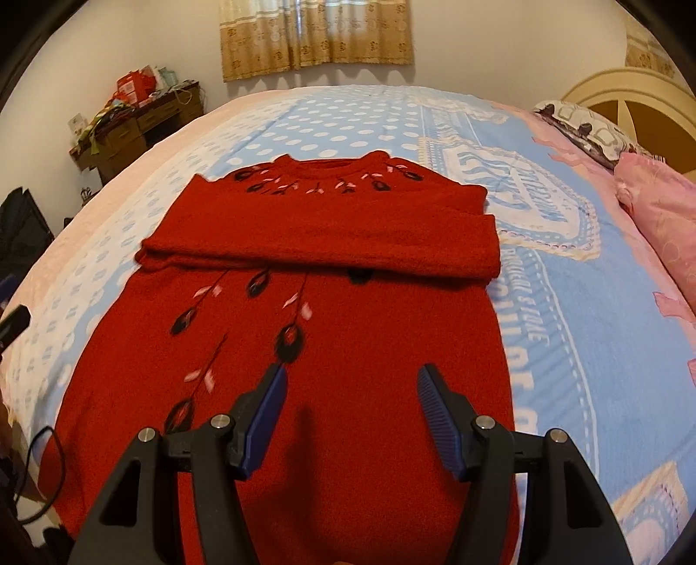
If I'm looking through this camera, how far away is the point at <179, 257>? Tell me briefly. 22.8 centimeters, roughly.
How far away does the point at <399, 193> sit from the point where this was shot? Tell me briefly. I'd say 28.6 centimeters.
From the camera's viewpoint, is the point at <547, 252> closer in than the point at <494, 241>? no
So how far away from us is the point at <249, 311> in this picture? Tell me briefly. Approximately 18.7 centimeters.
What's the camera depth reading for the point at <288, 458>? Tell me briefly. Estimated at 11.6 centimeters.
How far away from the viewer does the point at <446, 117> sit? Tell me briefly. It's about 53.4 centimeters away.
